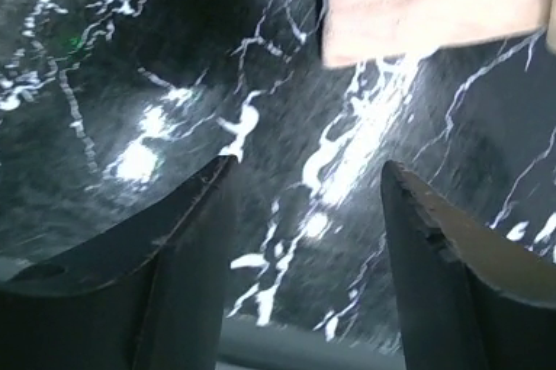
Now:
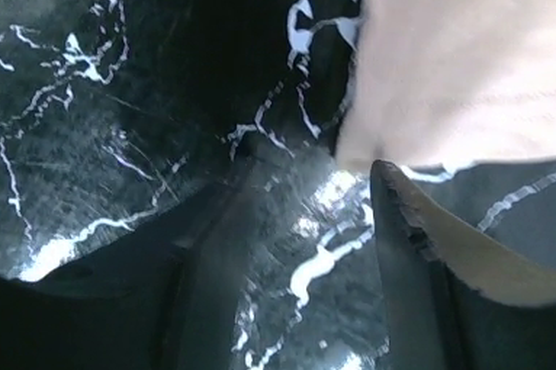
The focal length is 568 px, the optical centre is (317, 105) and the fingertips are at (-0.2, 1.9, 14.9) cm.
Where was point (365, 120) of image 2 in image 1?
[340, 22]
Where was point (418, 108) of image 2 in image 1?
[381, 7]
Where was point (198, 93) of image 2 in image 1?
[208, 16]
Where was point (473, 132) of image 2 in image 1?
[428, 23]
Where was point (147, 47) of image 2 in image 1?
out of view
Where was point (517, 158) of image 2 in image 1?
[467, 41]
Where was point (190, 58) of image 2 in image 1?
out of view
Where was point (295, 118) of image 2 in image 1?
[286, 28]
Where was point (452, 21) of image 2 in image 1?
out of view
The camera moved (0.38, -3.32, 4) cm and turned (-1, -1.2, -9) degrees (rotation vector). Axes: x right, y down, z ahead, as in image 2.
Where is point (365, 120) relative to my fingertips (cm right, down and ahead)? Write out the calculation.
In image 1: (340, 22)
Lens distortion: small
With the camera's turn undone = (340, 22) rotated by (1, 1.2, 9) degrees = (365, 17)
Parallax in y = 17 - 120 = -103 px
Pixels from centre = 17 - 105 = -88 px
Depth = (focal length * move down - pixels from centre * move ahead) / parallax = (568 * (-3.32) - (-88) * 4) / (-103) = (-1885.76 - (-352)) / (-103) = -1533.76 / (-103) = 14.9 cm
Right of the camera = (x - centre x) * depth / focal length = (365 - 317) * 14.9 / 568 = 1.3 cm
Down from the camera = (y - centre y) * depth / focal length = (120 - 105) * 14.9 / 568 = 0.4 cm
Offset = (right, down, depth) - fingertips = (1.3, 0.4, 14.9) - (-0.2, 1.9, 14.9) = (1.5, -1.5, 0.0) cm
Between the fingers? maybe
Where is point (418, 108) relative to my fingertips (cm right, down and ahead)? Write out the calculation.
In image 1: (381, 7)
Lens distortion: small
With the camera's turn undone = (381, 7) rotated by (1, 1.2, 9) degrees = (409, 9)
Parallax in y = 9 - 108 = -99 px
Pixels from centre = 9 - 105 = -96 px
Depth = (focal length * move down - pixels from centre * move ahead) / parallax = (568 * (-3.32) - (-96) * 4) / (-99) = (-1885.76 - (-384)) / (-99) = -1501.76 / (-99) = 15.2 cm
Right of the camera = (x - centre x) * depth / focal length = (418 - 317) * 15.2 / 568 = 2.7 cm
Down from the camera = (y - centre y) * depth / focal length = (108 - 105) * 15.2 / 568 = 0.1 cm
Offset = (right, down, depth) - fingertips = (2.7, 0.1, 15.2) - (-0.2, 1.9, 14.9) = (2.9, -1.8, 0.3) cm
Between the fingers? no
